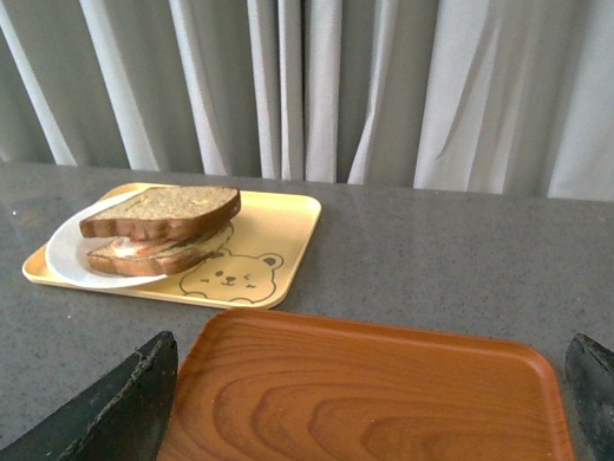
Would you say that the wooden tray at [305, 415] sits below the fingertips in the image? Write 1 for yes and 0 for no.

1

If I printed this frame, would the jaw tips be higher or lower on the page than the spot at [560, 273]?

Lower

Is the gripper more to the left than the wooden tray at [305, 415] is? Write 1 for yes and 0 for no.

0

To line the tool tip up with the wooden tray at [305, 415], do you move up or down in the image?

Down

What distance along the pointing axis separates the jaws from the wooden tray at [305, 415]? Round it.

About 17cm

